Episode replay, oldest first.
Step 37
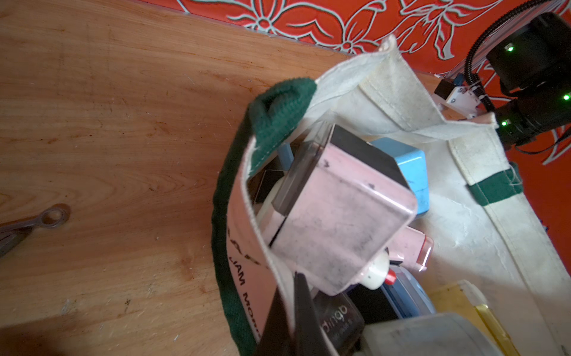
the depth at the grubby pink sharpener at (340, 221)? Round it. Approximately 0.10 metres.
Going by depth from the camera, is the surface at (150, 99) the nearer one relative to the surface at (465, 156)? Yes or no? no
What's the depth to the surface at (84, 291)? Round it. It's roughly 0.20 metres from the lens.
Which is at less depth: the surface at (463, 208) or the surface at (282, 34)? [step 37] the surface at (463, 208)
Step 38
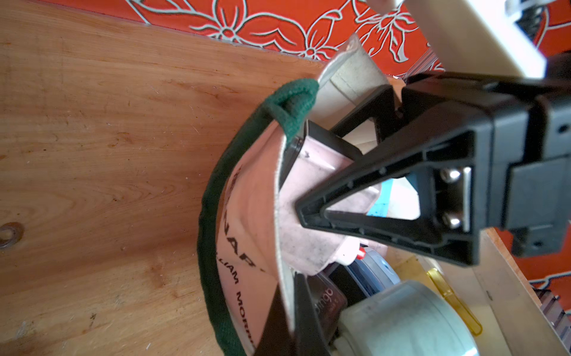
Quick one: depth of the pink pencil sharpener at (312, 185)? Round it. Roughly 0.12 metres from the viewpoint.
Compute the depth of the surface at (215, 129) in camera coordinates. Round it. I'd say 0.34 metres.
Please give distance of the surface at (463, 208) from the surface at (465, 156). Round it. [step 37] I'd say 0.06 metres.
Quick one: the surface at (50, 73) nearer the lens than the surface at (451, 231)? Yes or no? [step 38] no
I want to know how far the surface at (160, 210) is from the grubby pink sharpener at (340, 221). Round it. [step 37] That's roughly 0.23 metres.
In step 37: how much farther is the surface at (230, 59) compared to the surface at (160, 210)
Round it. The gap is 0.14 metres.
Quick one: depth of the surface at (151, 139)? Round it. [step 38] Estimated at 0.29 metres.
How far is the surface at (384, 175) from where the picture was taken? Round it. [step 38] Looks like 0.10 metres.
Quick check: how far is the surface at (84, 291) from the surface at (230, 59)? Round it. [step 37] Roughly 0.37 metres in a straight line.
